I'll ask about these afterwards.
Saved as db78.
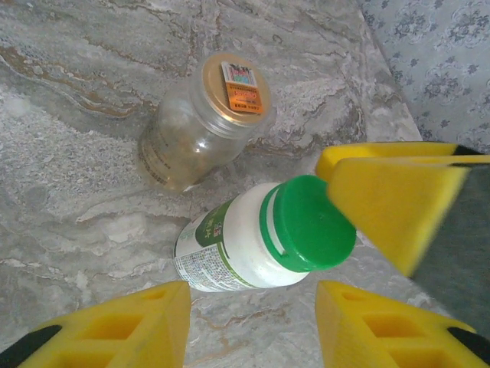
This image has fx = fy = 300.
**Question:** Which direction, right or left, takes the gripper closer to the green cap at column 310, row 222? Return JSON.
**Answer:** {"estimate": "right"}

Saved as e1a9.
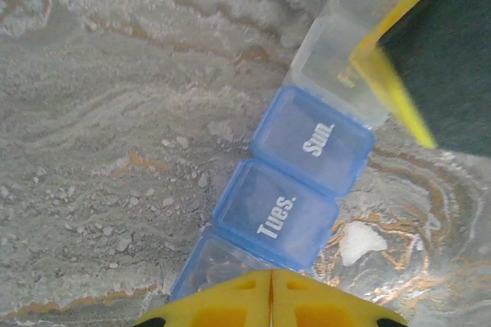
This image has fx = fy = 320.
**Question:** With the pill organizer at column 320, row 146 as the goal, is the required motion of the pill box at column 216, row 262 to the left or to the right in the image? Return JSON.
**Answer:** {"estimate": "right"}

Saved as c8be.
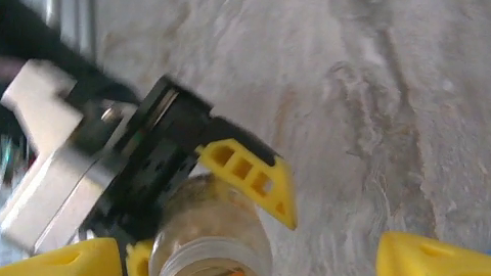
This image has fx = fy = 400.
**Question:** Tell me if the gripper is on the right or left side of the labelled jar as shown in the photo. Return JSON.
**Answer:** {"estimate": "right"}

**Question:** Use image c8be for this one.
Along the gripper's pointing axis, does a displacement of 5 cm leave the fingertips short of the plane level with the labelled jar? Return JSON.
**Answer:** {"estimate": false}

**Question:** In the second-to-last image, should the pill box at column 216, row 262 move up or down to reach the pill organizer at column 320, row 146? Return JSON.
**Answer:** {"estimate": "up"}

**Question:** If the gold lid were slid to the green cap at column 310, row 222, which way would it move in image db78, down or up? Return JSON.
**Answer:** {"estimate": "down"}

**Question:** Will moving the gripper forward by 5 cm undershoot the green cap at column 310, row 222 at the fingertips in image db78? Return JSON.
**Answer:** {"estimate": false}

